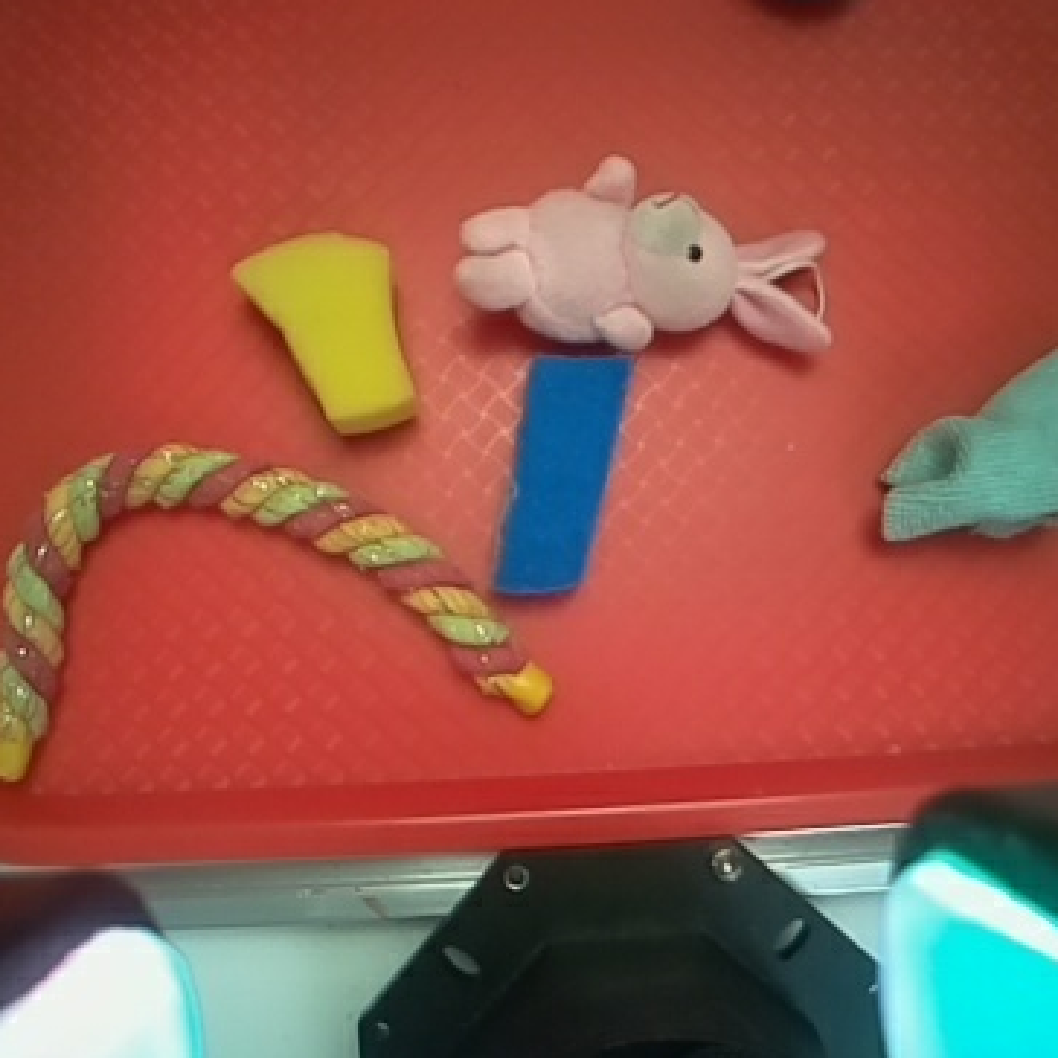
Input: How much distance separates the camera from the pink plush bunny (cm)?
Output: 27.7 centimeters.
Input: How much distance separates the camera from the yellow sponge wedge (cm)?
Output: 27.8 centimeters.
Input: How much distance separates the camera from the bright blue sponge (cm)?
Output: 28.7 centimeters.
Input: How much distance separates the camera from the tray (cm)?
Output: 29.7 centimeters.
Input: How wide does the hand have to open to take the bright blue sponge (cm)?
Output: 2.9 centimeters.
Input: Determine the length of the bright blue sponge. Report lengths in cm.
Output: 7.3 centimeters.
